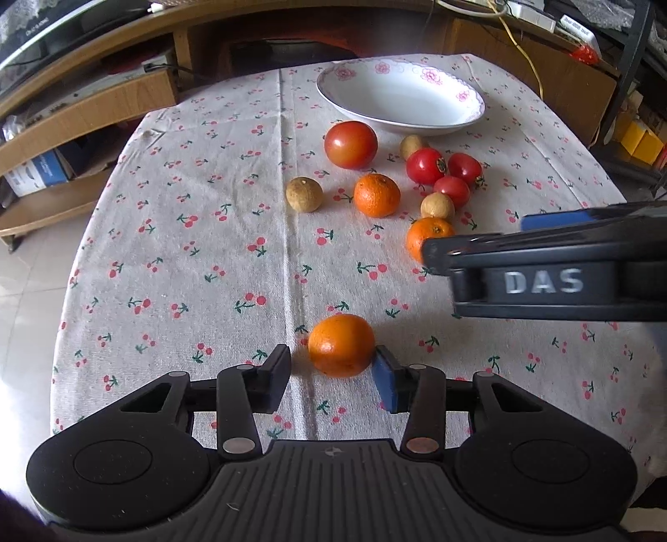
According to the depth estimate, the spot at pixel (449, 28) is 354 mm from the camera.
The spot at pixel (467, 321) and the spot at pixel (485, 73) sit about 420 mm from each other.
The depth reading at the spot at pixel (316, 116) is 302 mm.
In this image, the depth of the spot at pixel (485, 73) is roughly 361 mm.
